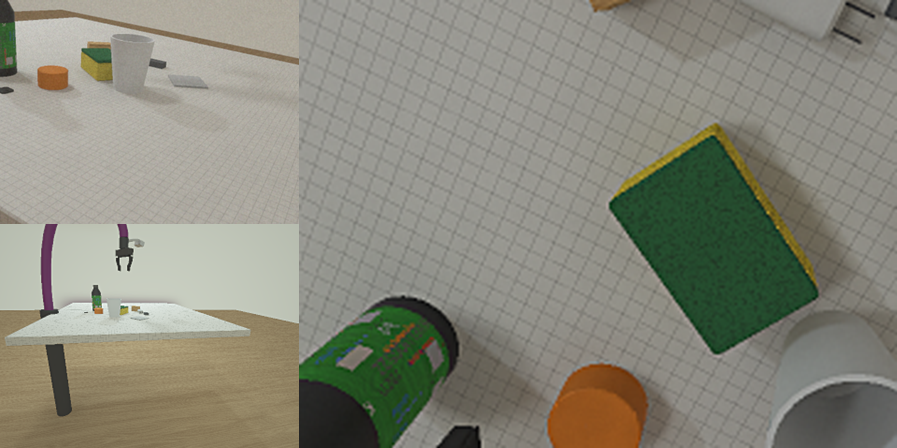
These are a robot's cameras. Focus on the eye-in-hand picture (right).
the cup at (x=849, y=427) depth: 14.3 in
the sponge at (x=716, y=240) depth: 13.3 in
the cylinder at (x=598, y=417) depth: 15.4 in
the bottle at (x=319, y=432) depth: 12.5 in
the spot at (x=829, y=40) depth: 13.3 in
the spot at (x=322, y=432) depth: 12.5 in
